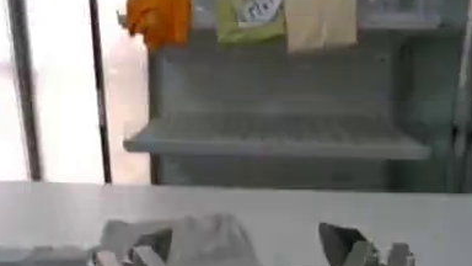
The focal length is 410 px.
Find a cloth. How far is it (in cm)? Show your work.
Pixel: (320, 9)
Edges: (287, 23), (355, 17)
Apparent size = sqrt((355 - 287)^2 + (23 - 17)^2) = 68 px
Real size ≈ 18.5 cm
Depth = focal length * real size / apparent size = 410 * 18.5 / 68 = 111.5 cm
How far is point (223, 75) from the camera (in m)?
1.54
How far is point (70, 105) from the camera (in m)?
1.89
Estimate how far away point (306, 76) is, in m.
1.51
